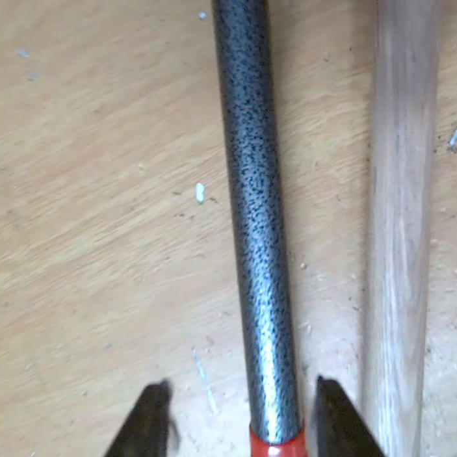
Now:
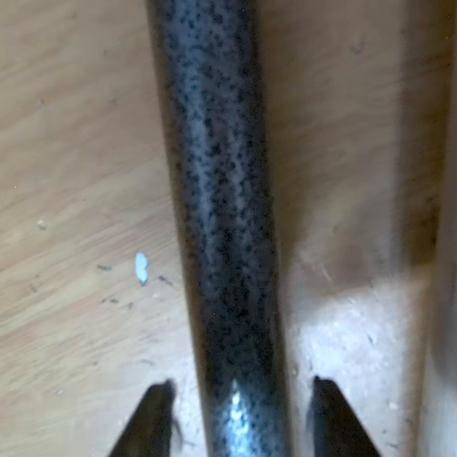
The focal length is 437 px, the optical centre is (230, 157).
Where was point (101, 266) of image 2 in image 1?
[175, 192]
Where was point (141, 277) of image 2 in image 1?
[199, 198]
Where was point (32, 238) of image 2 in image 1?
[133, 175]
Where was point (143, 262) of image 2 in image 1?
[201, 189]
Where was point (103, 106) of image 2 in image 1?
[182, 93]
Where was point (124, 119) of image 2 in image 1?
[194, 101]
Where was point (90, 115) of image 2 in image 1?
[174, 99]
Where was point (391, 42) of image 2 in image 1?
[344, 55]
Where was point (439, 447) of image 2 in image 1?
[378, 291]
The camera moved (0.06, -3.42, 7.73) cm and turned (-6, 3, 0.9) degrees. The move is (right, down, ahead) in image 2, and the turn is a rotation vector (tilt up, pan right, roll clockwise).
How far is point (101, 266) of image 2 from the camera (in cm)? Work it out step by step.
Match in image 1: (175, 192)
Lens distortion: small, but non-square pixels can throw off triangulation
Depth ≈ 12.2 cm
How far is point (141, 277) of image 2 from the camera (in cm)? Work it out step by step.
Match in image 1: (199, 198)
Lens distortion: small, but non-square pixels can throw off triangulation
Depth ≈ 12.0 cm
